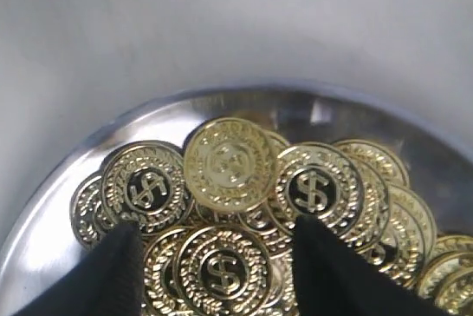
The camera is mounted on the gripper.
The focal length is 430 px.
> Depth of the plate from the viewer?
1. 16.0 centimeters
2. 7.7 centimeters
1
> the gold coin at <230, 156>, width
1. 16.4 centimeters
2. 5.6 centimeters
3. 9.6 centimeters
4. 3.3 centimeters
4
> What's the distance from my viewpoint to the gold coin at <230, 156>?
1. 69.4 centimeters
2. 15.3 centimeters
3. 7.2 centimeters
4. 32.6 centimeters
2
